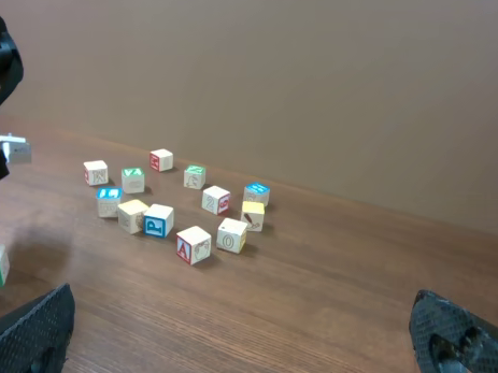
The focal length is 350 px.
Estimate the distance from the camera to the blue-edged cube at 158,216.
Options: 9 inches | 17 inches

17 inches

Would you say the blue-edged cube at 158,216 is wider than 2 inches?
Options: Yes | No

No

